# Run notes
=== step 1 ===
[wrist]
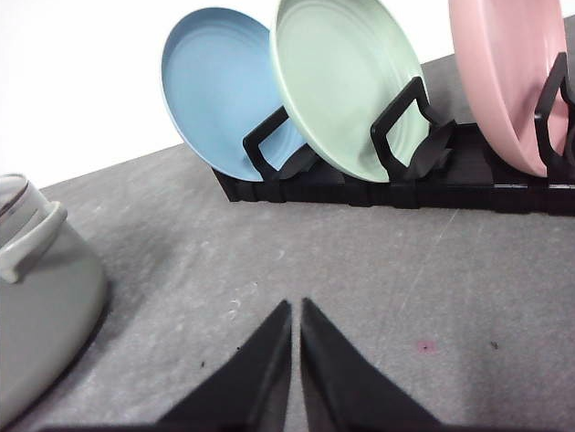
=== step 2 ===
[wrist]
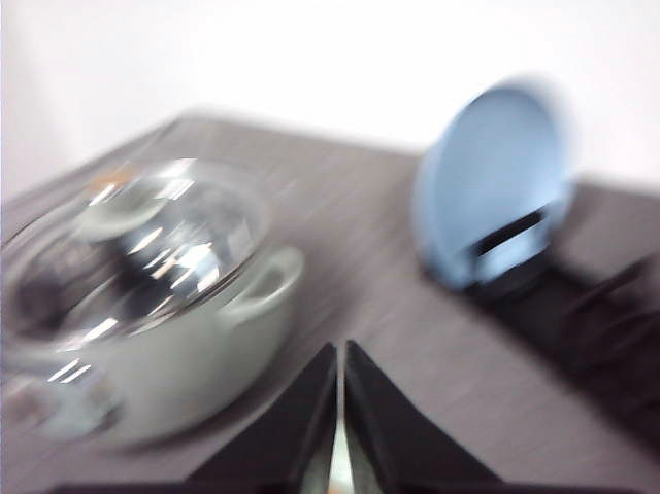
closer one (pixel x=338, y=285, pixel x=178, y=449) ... pixel x=178, y=449
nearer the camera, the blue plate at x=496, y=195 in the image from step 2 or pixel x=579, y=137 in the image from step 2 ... the blue plate at x=496, y=195 in the image from step 2
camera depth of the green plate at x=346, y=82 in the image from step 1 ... 395 mm
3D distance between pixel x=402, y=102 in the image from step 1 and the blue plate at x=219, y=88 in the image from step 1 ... 218 mm
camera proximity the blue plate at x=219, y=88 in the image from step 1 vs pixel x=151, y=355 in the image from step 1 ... pixel x=151, y=355 in the image from step 1
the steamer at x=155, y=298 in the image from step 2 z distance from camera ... 506 mm
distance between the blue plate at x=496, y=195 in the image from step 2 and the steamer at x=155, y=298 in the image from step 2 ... 385 mm
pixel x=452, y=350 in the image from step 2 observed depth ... 450 mm
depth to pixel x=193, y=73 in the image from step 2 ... 1011 mm
